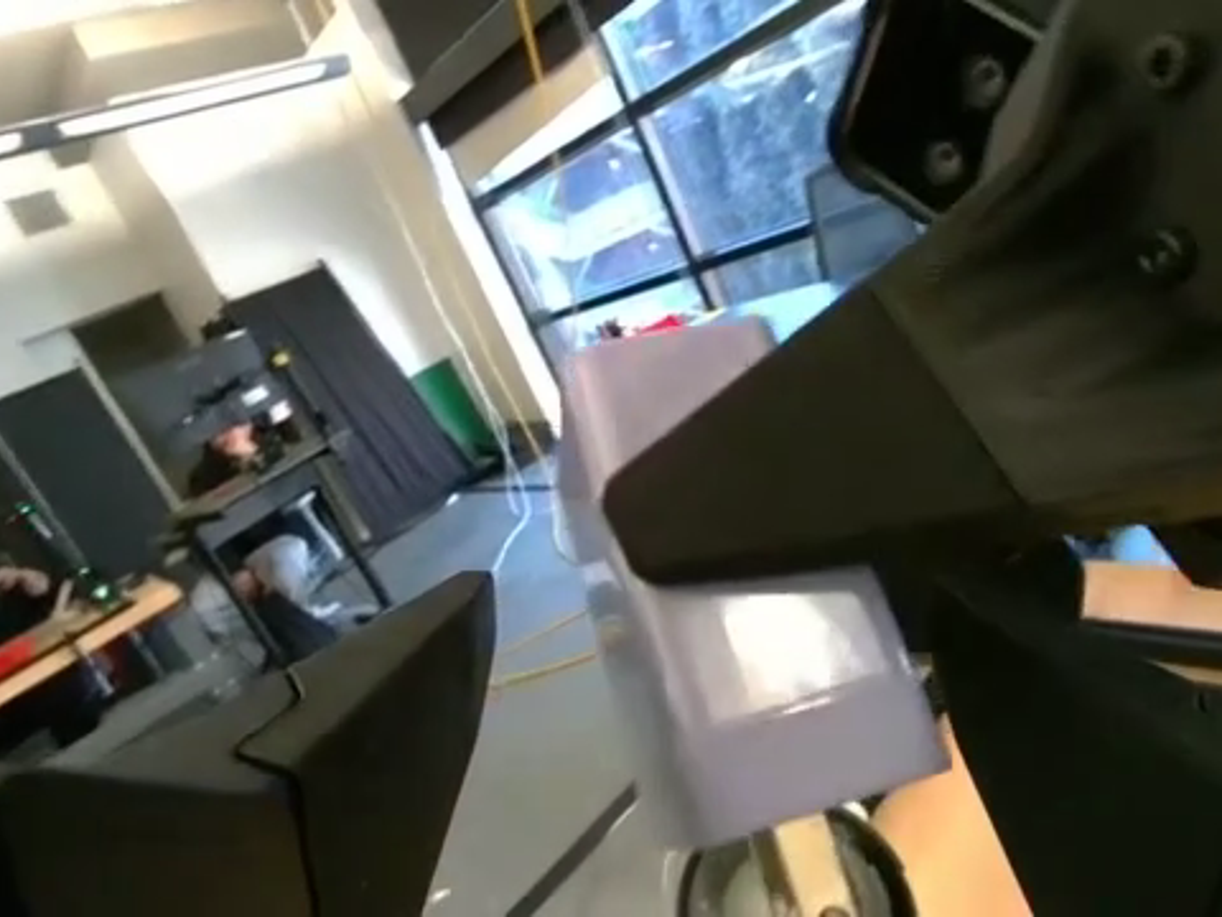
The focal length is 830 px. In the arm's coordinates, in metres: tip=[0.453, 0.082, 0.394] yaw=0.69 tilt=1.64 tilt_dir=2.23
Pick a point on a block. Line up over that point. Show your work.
Block: at (759, 648)
Spot straight below the gripper: (709, 610)
Error right in the picture ≈ 0.005 m
Error up in the picture ≈ -0.017 m
Picture right, in the arm's axes = (cos(yaw), sin(yaw)) = (cos(0.69), sin(0.69)) = (0.771, 0.637)
Picture up, in the arm's axes = (-sin(yaw), cos(yaw)) = (-0.637, 0.771)
Move = error right × picture right + error up × picture up = 0.005 × (0.771, 0.637) + (-0.017) × (-0.637, 0.771) = (0.015, -0.010) m
New position = tip + move = (0.453, 0.082) + (0.015, -0.010) = (0.468, 0.072) m
Length of the move = √(0.015² + (-0.010)²) = 0.018 m
Lined up to begin with (within 0.02 m)? 0.018 < 0.02, so yes
